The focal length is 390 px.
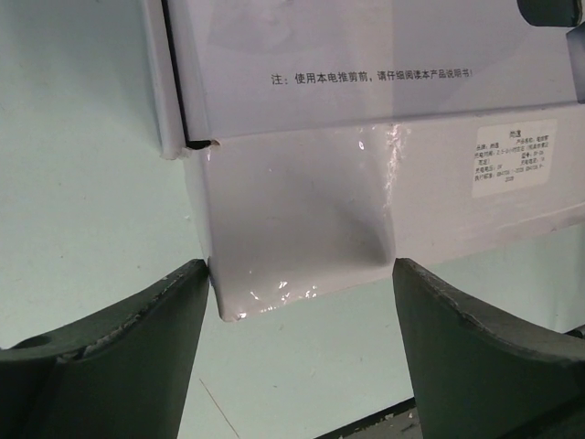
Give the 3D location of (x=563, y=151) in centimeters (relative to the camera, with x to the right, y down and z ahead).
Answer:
(13.0, -3.3, 18.3)

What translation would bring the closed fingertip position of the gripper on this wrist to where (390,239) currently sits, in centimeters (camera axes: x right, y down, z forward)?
(3.5, -1.2, 0.3)

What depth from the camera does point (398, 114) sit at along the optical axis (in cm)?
14.5

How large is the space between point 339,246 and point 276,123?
0.049m

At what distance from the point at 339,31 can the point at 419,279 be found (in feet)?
0.297

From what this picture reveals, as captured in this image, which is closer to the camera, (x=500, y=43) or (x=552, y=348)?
(x=552, y=348)

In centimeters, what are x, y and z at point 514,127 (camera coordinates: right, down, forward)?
(9.6, -4.0, 16.6)

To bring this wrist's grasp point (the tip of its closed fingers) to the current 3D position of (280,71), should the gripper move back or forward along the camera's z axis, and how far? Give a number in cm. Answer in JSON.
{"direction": "back", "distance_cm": 1.9}

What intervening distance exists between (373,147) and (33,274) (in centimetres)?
17.6

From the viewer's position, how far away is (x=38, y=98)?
0.189 m

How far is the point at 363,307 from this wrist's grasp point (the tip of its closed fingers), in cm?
14.4

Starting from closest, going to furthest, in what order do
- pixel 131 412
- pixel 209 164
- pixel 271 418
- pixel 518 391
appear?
pixel 518 391
pixel 131 412
pixel 209 164
pixel 271 418

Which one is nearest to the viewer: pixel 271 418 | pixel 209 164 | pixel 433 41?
pixel 209 164

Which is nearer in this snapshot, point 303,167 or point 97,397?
point 97,397

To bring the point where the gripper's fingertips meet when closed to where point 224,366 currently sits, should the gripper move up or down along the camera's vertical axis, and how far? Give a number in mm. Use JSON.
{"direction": "down", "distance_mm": 72}

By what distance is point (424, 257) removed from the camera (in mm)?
161

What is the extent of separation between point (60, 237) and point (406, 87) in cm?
17.8

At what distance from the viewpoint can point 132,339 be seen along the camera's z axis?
0.276ft

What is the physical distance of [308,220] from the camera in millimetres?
137

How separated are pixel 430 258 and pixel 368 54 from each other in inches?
3.32

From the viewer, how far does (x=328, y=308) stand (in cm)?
26.8

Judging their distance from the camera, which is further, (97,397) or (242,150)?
(242,150)

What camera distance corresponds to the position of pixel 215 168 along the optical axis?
0.405 ft

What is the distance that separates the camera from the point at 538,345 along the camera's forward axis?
66 millimetres

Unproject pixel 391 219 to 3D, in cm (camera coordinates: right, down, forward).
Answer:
(3.8, 0.0, 15.1)

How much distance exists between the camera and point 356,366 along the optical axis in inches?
11.13

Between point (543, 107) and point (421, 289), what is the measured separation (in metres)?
0.118
